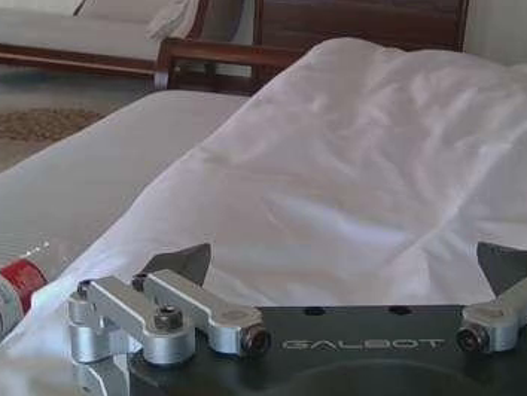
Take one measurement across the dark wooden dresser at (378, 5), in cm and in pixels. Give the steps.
Physical span ≈ 112.5 cm
Endpoints: (257, 1), (467, 8)
Span in the image = √((467 − 257)² + (8 − 1)²) = 210 px
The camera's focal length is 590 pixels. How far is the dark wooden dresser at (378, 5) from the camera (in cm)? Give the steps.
Depth = focal length × physical span ÷ span in the image = 590 × 112.5 ÷ 210 = 316.1 cm
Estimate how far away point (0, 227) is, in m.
0.860
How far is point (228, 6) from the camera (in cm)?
324.7
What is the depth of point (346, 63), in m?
1.344
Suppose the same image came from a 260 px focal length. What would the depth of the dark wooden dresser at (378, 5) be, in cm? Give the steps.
Depth = focal length × physical span ÷ span in the image = 260 × 112.5 ÷ 210 = 139.3 cm
